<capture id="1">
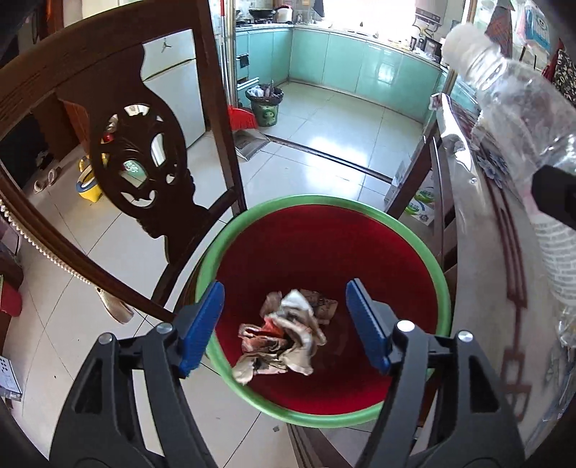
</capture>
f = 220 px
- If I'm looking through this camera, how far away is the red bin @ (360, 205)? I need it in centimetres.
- 26cm
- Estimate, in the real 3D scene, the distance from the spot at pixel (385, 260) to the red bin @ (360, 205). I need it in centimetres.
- 8cm
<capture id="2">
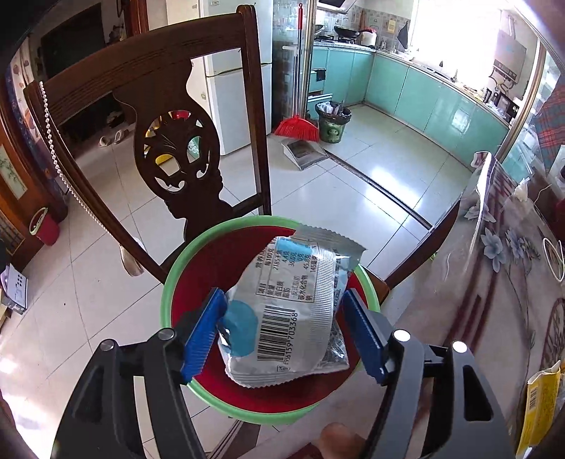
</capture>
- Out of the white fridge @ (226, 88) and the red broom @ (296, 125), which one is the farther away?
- the red broom
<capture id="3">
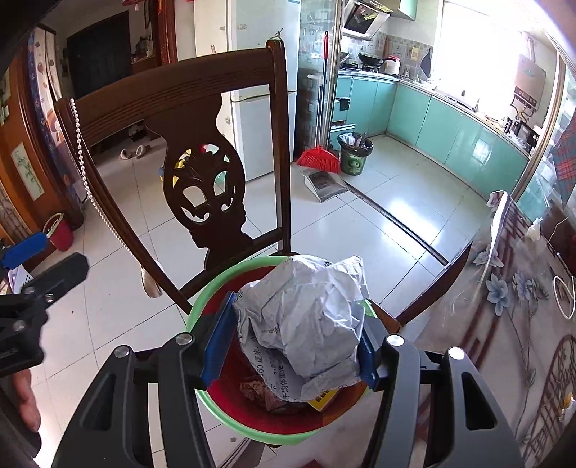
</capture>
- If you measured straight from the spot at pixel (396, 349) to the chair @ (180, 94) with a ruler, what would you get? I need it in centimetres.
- 40cm
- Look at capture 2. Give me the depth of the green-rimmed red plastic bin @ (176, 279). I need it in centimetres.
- 23cm
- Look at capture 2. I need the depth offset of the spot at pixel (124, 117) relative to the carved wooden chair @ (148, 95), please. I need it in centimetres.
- 169cm
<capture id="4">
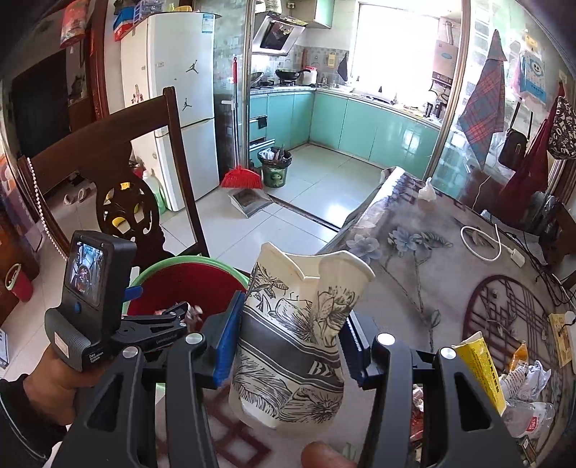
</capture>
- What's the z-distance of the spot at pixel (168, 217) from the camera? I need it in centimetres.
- 148cm
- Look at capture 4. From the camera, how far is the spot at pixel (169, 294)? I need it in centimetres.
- 38cm
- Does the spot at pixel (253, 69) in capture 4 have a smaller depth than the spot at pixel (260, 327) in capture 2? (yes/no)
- no
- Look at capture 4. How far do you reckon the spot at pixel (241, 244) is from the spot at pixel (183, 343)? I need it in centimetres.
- 130cm
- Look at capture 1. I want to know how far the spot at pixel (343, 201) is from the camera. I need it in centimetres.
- 26cm
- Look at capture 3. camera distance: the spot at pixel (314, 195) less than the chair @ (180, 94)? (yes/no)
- no
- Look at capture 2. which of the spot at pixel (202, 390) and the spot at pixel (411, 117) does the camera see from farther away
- the spot at pixel (411, 117)
